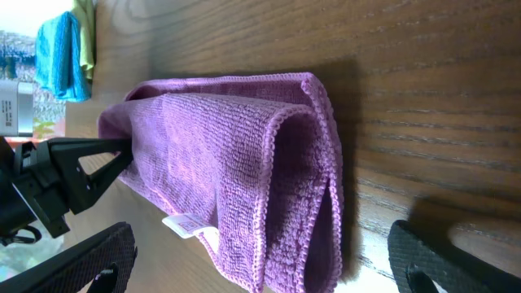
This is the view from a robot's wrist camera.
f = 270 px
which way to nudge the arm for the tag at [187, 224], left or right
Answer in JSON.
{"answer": "left"}
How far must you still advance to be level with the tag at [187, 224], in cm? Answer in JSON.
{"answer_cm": 3.8}
